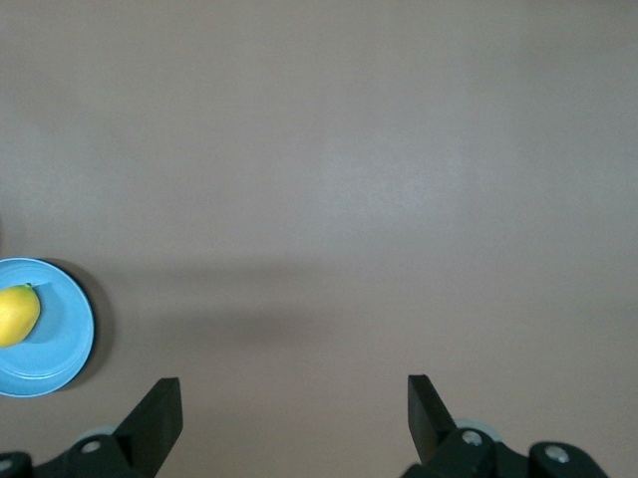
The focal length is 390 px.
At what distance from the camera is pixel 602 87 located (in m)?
0.539

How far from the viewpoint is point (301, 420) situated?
1.842 ft

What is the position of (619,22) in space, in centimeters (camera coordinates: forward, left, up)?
(53.5, -41.5, 30.4)

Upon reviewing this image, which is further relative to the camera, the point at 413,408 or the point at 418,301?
the point at 418,301

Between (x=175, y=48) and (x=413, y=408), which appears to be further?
(x=175, y=48)

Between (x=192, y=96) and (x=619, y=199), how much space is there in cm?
62.4

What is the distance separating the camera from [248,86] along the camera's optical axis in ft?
1.767

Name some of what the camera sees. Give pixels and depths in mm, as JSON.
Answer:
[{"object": "lemon", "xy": [15, 314], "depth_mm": 506}, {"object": "blue plate", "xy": [60, 340], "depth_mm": 544}]

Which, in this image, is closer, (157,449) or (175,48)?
(157,449)

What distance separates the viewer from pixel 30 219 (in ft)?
1.792

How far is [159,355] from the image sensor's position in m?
0.556

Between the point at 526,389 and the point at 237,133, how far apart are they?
55.8 cm

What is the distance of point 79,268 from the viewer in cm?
55.0

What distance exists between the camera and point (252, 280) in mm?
552

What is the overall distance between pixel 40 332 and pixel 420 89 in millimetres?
640

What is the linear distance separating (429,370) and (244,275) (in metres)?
0.301

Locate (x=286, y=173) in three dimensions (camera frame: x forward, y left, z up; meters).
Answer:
(0.545, 0.049, 0.094)

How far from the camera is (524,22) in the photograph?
535 mm
